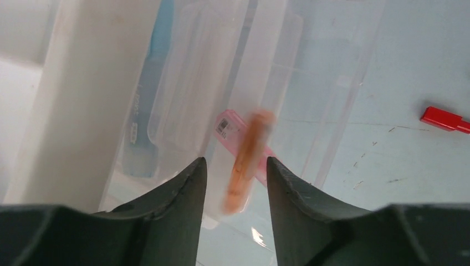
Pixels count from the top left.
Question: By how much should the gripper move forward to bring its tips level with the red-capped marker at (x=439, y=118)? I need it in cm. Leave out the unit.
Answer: 5.5

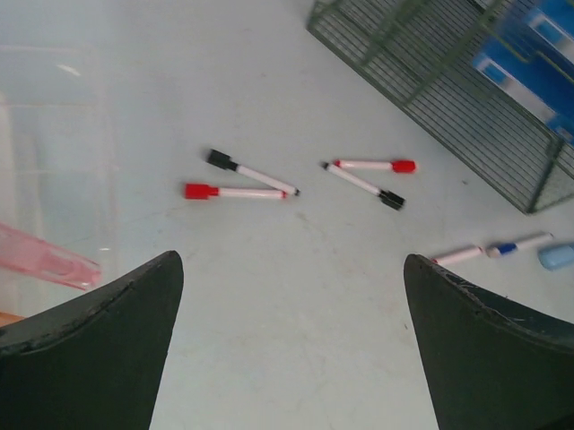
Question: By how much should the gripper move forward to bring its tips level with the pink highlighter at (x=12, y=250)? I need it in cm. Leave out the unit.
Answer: 6.1

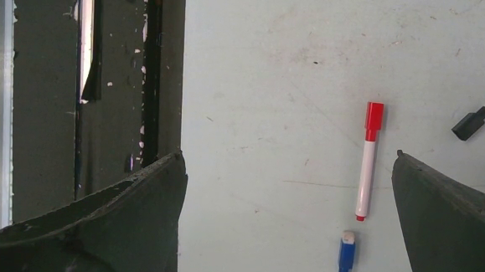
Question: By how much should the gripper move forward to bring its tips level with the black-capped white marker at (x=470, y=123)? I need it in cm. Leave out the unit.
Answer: 11.0

